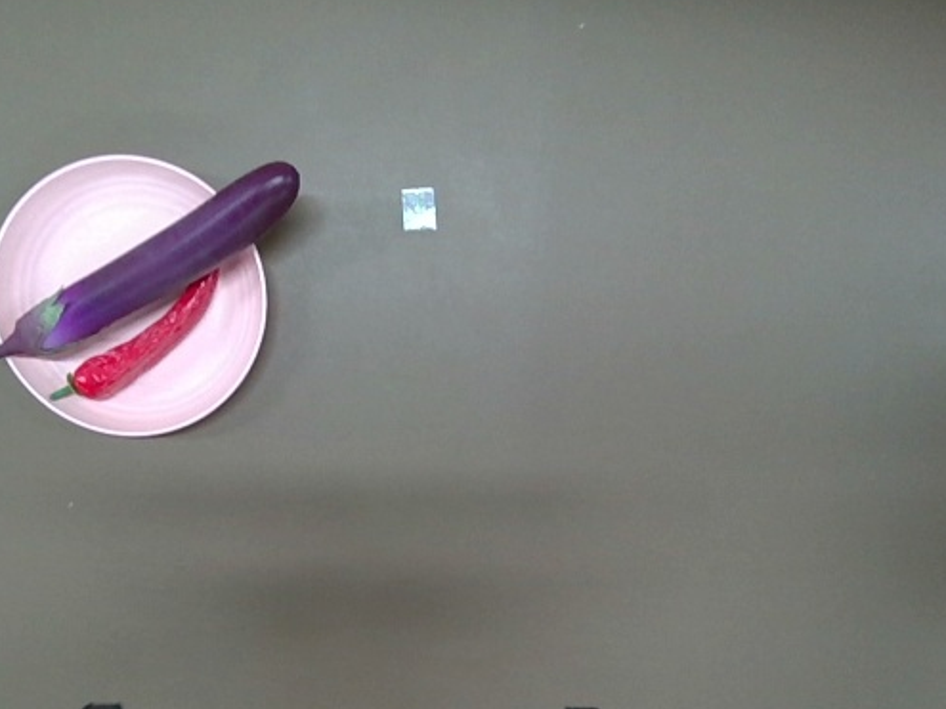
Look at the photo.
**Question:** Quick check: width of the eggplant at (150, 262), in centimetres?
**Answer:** 3.8 centimetres wide.

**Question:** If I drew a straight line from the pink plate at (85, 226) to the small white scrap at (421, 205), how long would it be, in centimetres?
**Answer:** Straight line: 24.8 centimetres.

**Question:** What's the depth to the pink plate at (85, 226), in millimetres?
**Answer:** 542 millimetres.

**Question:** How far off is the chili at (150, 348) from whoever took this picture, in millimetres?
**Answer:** Roughly 537 millimetres.

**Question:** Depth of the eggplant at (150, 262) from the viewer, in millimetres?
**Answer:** 494 millimetres from the camera.

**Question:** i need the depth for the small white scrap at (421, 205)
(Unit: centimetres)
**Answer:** It's about 54.9 centimetres away.

